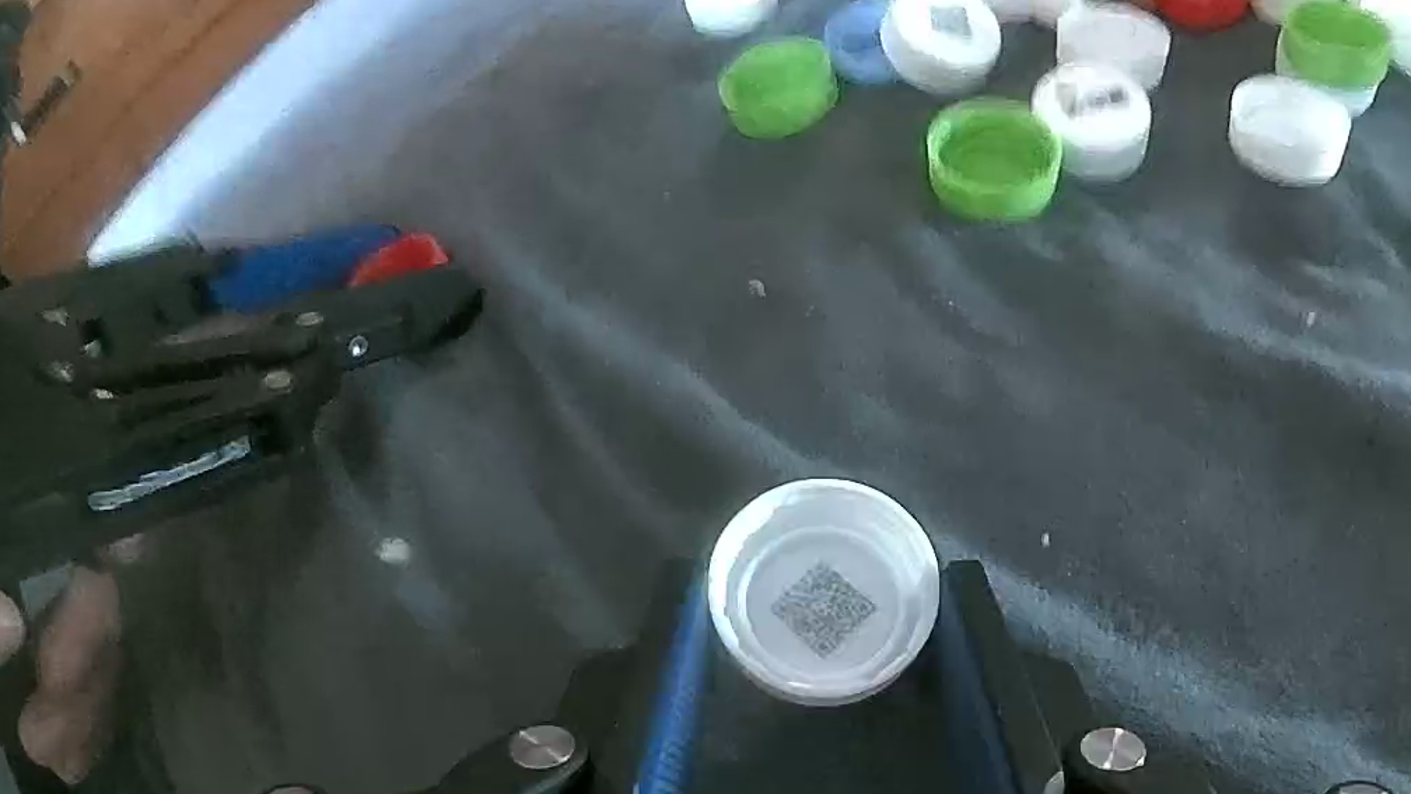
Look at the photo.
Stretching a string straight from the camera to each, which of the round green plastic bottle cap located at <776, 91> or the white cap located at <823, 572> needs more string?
the round green plastic bottle cap
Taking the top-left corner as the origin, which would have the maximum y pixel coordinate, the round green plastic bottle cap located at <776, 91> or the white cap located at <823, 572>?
the white cap
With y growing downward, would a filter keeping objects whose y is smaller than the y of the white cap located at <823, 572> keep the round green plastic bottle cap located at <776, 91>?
yes
